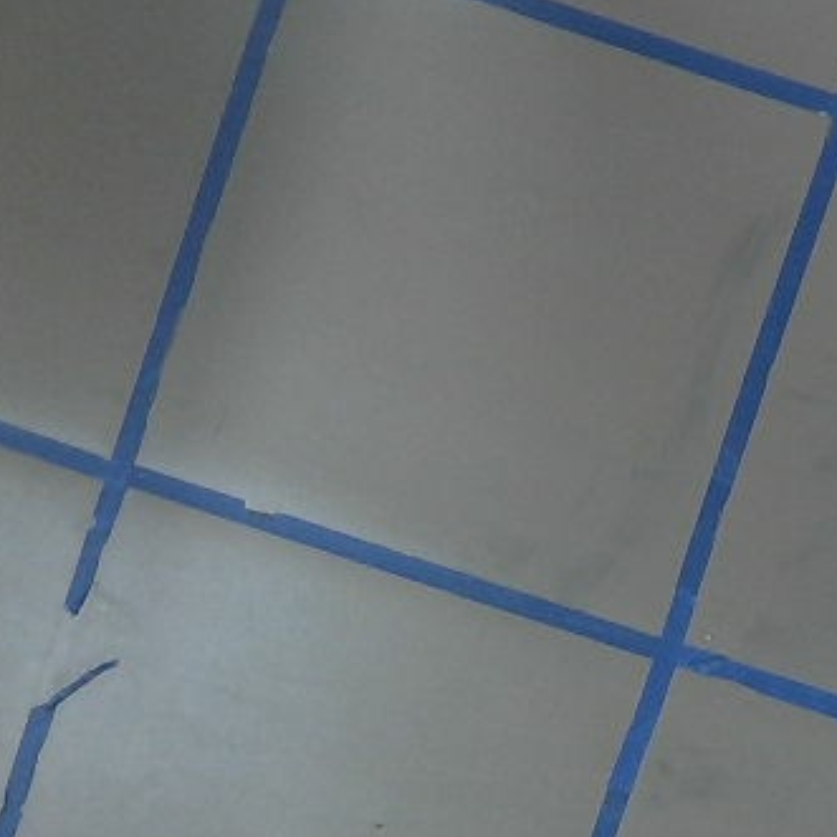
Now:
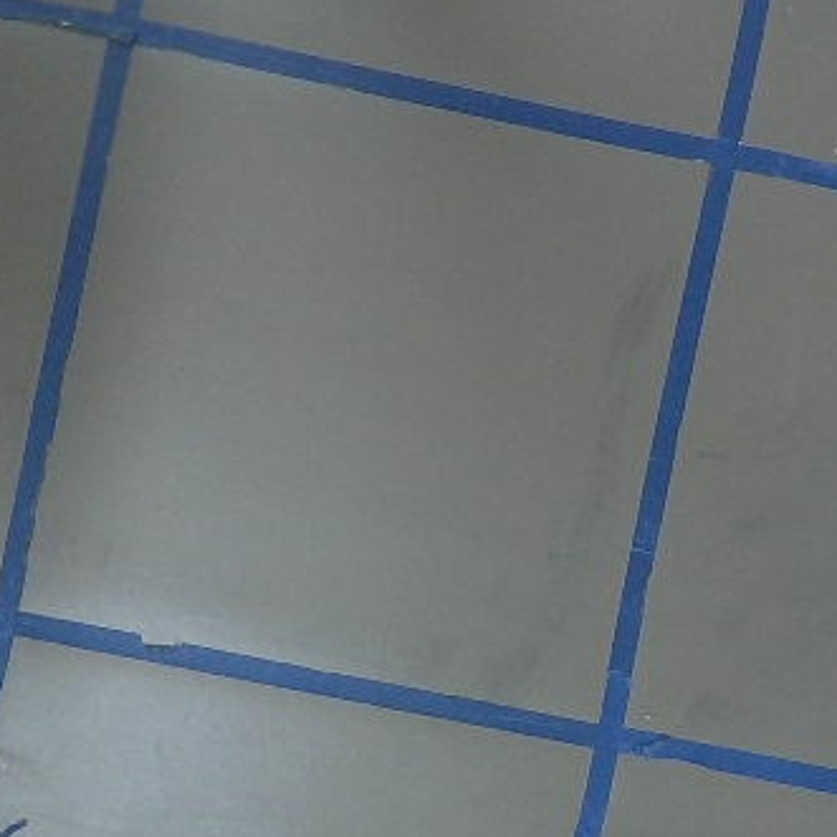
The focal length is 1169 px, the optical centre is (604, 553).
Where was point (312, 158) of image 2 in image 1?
[456, 71]
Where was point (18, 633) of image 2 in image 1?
[132, 485]
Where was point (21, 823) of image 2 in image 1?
[112, 662]
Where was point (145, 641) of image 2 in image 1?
[248, 506]
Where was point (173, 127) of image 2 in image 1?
[330, 27]
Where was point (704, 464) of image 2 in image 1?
[790, 403]
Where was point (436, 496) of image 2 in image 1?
[534, 404]
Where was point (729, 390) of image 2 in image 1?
[823, 337]
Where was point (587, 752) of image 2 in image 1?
[647, 662]
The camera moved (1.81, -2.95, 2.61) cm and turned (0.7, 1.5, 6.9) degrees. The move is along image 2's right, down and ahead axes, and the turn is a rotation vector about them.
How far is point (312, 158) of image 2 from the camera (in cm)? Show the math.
Match in image 1: (456, 71)
Lens distortion: small
With the camera's turn undone = (456, 71) rotated by (-0.7, -1.5, -6.9) degrees = (370, 109)
Disparity in x = 370 − 312 = 58 px
Pixels from centre = 370 − 604 = -234 px
Depth = (focal length × move right − pixels from centre × move ahead) / disparity = (1169 × 1.81 − (-234) × 2.61) / 58 = (2115.89 − (-610.74)) / 58 = 2726.63 / 58 = 47.0 cm
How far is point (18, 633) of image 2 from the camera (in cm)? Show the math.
Match in image 1: (132, 485)
Lens distortion: small
With the camera's turn undone = (132, 485) rotated by (-0.7, -1.5, -6.9) degrees = (92, 558)
Disparity in y = 558 − 633 = -75 px
Pixels from centre = 558 − 553 = 5 px
Depth = (focal length × move down − pixels from centre × move ahead) / disparity = (1169 × (-2.95) − 5 × 2.61) / (-75) = (-3448.55 − 13.05) / (-75) = -3461.6 / (-75) = 46.2 cm
